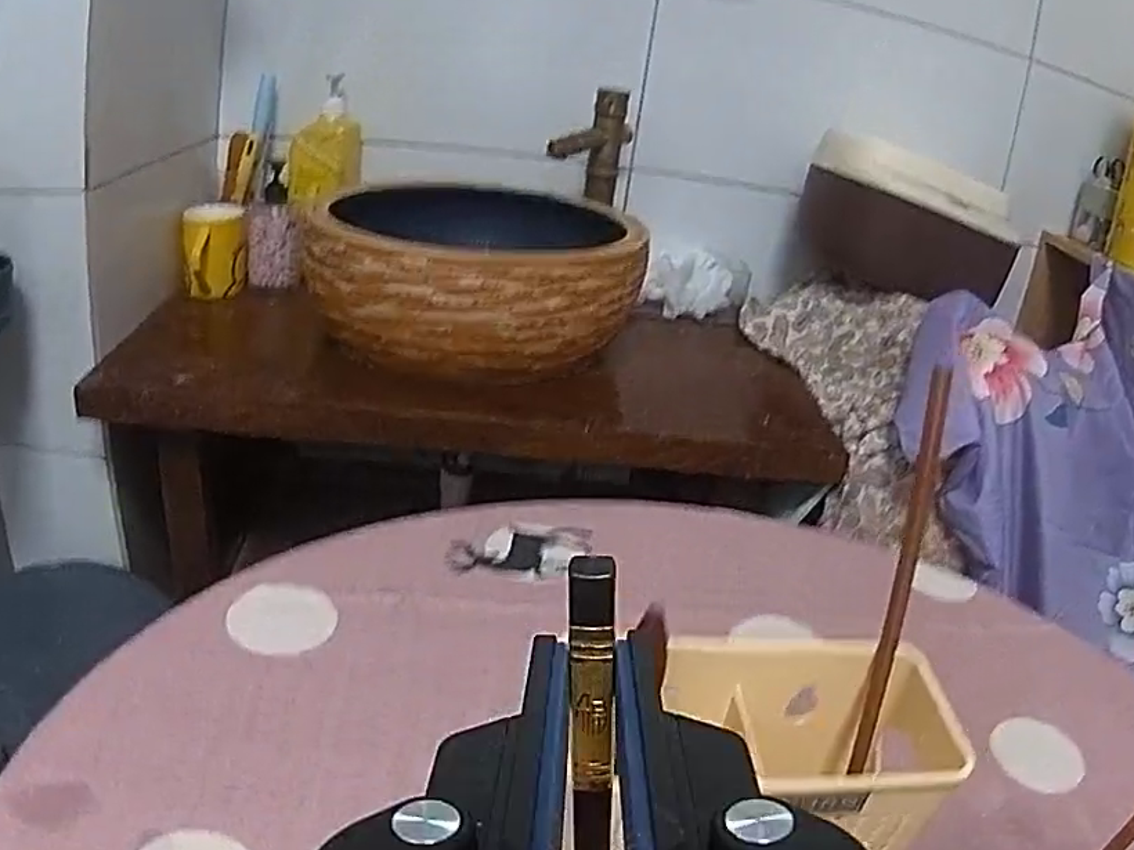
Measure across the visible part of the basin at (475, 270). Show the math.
Real size ≈ 36.0 cm
Edges: (298, 275), (642, 289)
Apparent size = √((642 − 298)² + (289 − 275)²) = 344 px
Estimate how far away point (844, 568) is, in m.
0.638
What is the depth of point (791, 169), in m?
1.162
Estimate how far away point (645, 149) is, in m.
1.136
